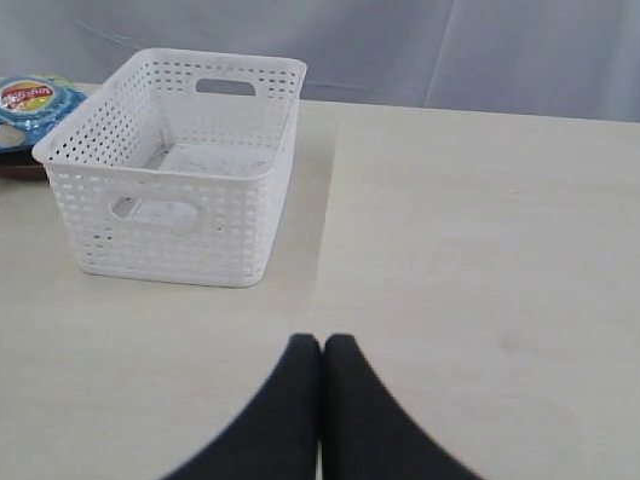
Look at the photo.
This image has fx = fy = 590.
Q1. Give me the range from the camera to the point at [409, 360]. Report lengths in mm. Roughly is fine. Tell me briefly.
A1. Depth: 353 millimetres.

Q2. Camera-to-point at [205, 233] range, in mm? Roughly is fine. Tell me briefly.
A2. Around 368 millimetres.

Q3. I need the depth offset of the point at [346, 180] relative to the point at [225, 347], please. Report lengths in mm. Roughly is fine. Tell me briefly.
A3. 167 millimetres more distance.

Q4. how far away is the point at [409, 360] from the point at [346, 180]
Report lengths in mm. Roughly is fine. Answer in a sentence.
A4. It's about 211 millimetres.

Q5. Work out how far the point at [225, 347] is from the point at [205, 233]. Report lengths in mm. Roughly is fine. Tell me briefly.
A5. Just about 71 millimetres.

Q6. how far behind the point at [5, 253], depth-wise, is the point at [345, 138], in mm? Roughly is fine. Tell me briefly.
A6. 169 millimetres behind.

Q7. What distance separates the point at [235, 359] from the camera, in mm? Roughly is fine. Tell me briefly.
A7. About 348 millimetres.

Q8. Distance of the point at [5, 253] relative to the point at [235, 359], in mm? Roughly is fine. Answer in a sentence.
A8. I'd say 196 millimetres.

